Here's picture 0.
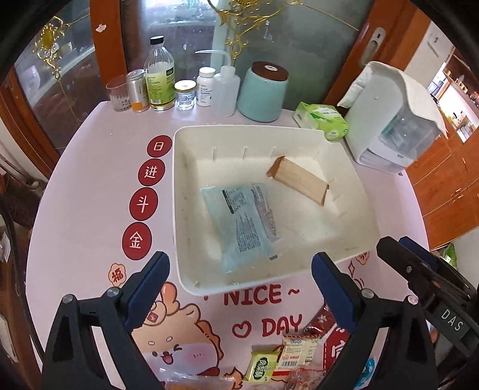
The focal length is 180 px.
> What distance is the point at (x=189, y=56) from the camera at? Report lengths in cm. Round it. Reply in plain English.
The depth is 35 cm.
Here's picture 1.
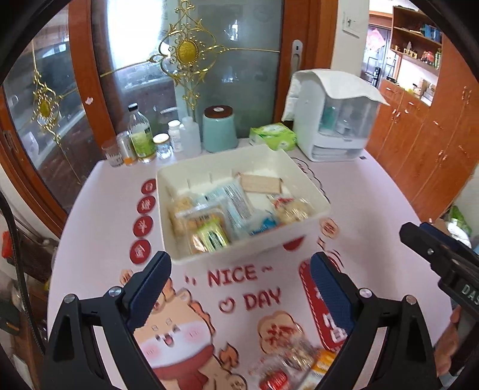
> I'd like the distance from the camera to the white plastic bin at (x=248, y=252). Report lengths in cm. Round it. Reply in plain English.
Somewhere near 32 cm.
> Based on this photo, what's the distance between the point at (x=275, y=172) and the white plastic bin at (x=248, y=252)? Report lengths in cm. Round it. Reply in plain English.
Best guess: 26 cm.
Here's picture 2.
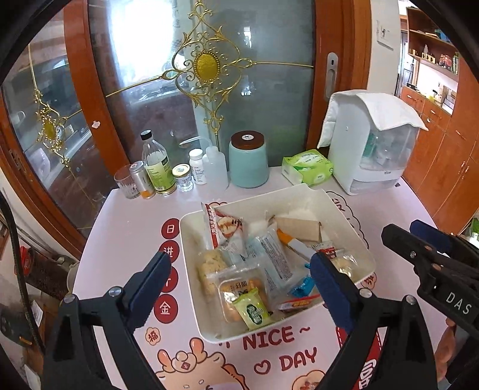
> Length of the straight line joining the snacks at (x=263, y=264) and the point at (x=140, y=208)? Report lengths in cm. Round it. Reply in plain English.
Approximately 39 cm.
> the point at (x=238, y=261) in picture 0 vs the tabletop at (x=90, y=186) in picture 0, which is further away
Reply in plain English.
That's the tabletop at (x=90, y=186) in picture 0.
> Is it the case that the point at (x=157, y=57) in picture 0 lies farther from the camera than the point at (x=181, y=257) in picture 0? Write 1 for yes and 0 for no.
1
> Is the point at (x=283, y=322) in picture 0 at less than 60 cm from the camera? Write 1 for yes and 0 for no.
1
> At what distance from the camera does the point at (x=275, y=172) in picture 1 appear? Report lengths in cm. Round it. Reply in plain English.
Estimated at 50 cm.
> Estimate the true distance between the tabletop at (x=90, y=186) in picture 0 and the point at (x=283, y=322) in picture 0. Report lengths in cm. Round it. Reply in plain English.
Around 44 cm, point to point.
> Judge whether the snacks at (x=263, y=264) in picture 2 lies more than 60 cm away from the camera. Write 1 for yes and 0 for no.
0
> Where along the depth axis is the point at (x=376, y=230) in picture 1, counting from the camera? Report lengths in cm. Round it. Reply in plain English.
It's about 39 cm away.
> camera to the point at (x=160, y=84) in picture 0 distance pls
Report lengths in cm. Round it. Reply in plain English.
Close to 33 cm.
